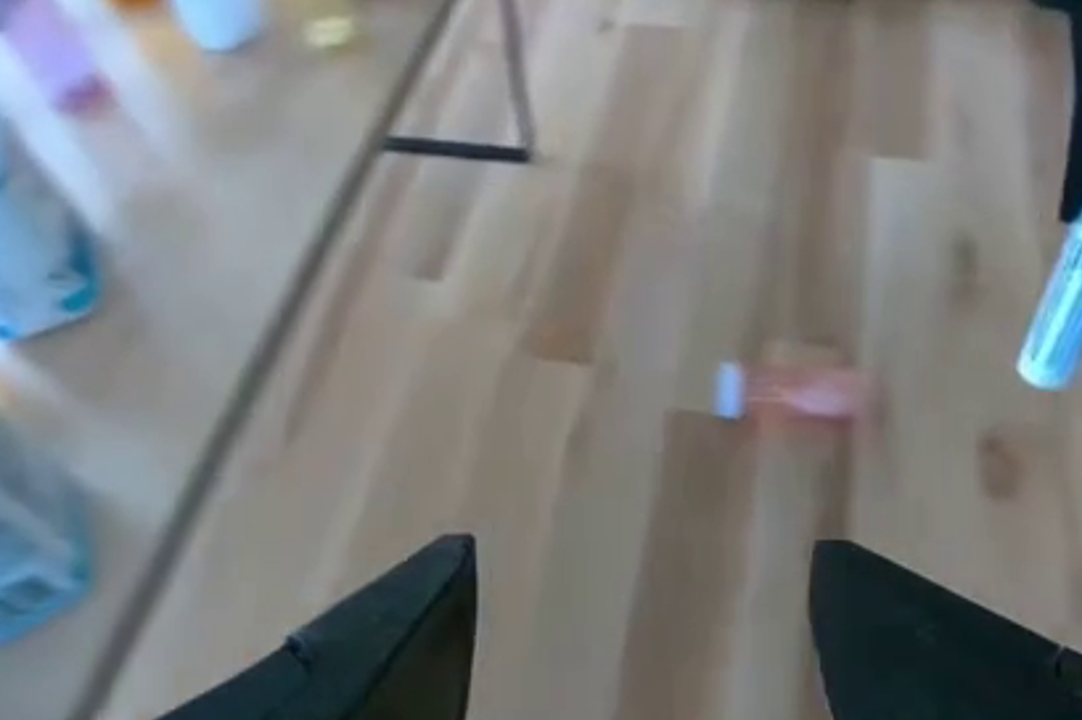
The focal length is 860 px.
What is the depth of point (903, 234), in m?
0.467
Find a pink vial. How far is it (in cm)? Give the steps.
Position in the image: (755, 393)
Edges: (715, 391), (866, 391)
Apparent span = 866 - 715 = 151 px
Real span ≈ 7.3 cm
Depth = focal length · real span / apparent span = 860 · 7.3 / 151 = 41.6 cm
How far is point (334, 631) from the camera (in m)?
0.076
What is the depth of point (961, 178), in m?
0.485
